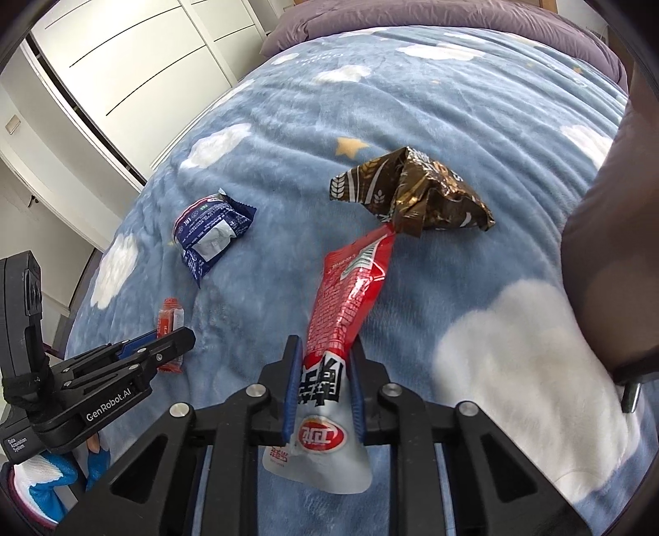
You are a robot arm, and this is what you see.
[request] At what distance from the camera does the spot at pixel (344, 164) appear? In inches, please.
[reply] Somewhere near 8.2 in.
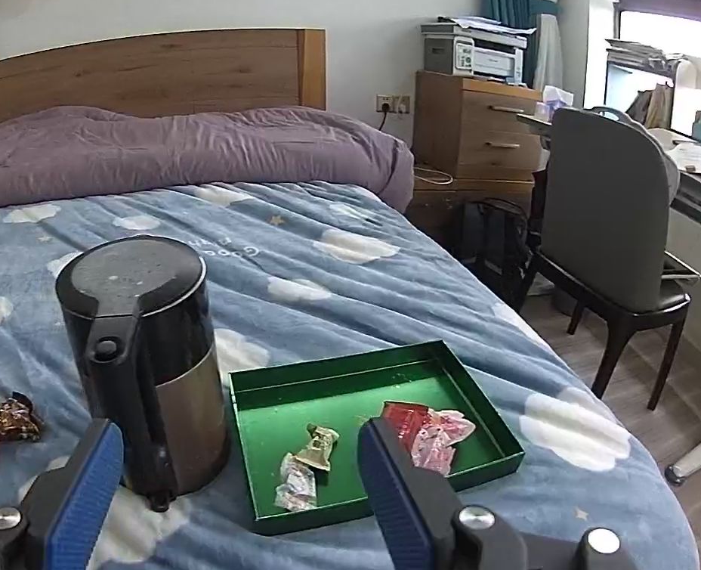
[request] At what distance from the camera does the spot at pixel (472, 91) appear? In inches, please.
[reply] Somewhere near 68.8 in.
